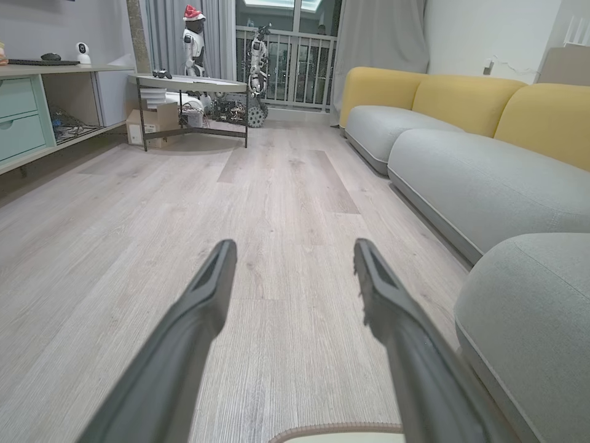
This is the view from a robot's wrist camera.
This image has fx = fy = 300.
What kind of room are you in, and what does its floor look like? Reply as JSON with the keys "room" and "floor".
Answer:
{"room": "living room", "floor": "light wood-look planks"}
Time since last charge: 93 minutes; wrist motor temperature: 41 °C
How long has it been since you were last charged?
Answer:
It has been 93 minutes since my last charge.
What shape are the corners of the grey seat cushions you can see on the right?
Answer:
Soft and rounded
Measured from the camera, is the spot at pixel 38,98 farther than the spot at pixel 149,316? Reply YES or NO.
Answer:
YES.
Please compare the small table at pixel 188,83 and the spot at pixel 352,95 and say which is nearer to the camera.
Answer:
The small table at pixel 188,83.
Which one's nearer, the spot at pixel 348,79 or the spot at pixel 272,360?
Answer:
The spot at pixel 272,360.
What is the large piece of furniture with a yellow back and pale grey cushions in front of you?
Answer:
It is a sofa.
